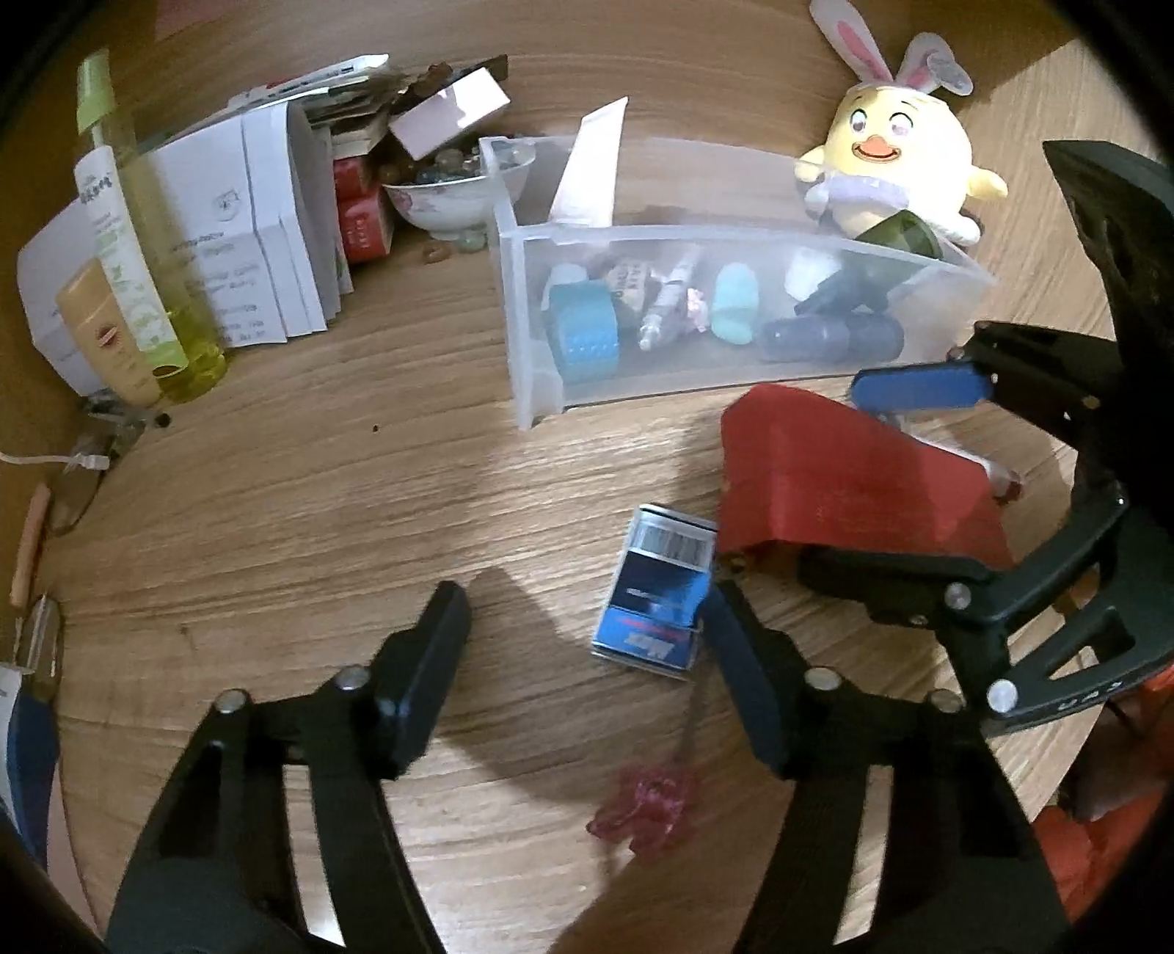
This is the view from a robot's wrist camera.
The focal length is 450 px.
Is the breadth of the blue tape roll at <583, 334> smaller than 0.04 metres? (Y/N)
Y
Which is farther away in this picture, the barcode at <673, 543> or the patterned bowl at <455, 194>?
the patterned bowl
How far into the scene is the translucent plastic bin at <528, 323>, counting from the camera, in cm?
approx. 13.2 centimetres
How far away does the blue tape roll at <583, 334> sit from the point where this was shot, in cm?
approx. 14.4 centimetres
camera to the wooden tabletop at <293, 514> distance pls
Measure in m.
approx. 0.142 metres
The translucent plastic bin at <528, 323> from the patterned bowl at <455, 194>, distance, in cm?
approx. 16.4 centimetres
